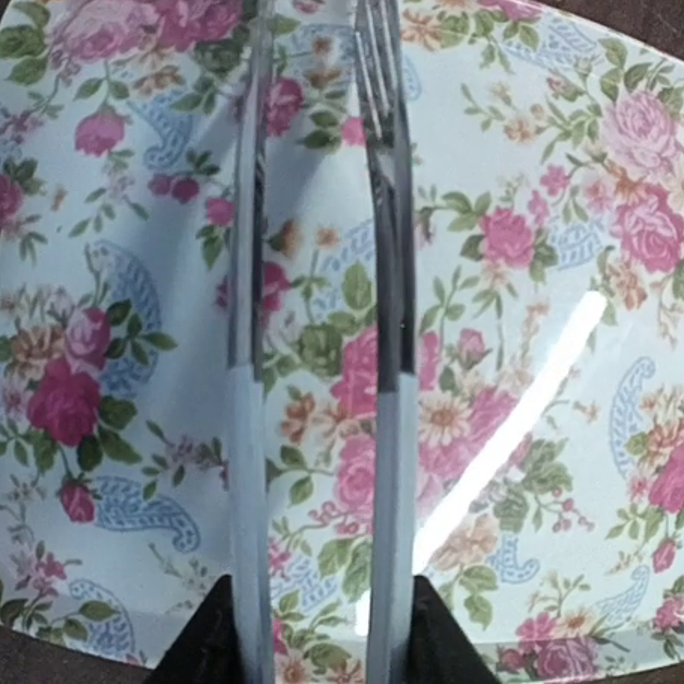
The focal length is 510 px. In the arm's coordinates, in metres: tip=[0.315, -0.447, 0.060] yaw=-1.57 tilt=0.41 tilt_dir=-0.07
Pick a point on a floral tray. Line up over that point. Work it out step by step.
Floral tray: at (602, 181)
Spot straight below the gripper: (317, 522)
Offset right in the picture ≈ 0.087 m
Offset up in the picture ≈ 0.101 m
Picture right, in the arm's axes = (cos(yaw), sin(yaw)) = (cos(-1.57), sin(-1.57)) = (0.001, -1.000)
Picture up, in the arm's axes = (-sin(yaw), cos(yaw)) = (1.000, 0.001)
Move = offset right × picture right + offset up × picture up = 0.087 × (0.001, -1.000) + 0.101 × (1.000, 0.001) = (0.101, -0.087) m
Goal = tip + move = (0.315, -0.447) + (0.101, -0.087) = (0.416, -0.534) m
Length of the move = √(0.101² + (-0.087)²) = 0.133 m
Already lined up (within 0.02 m)? 0.133 ≥ 0.02, so no
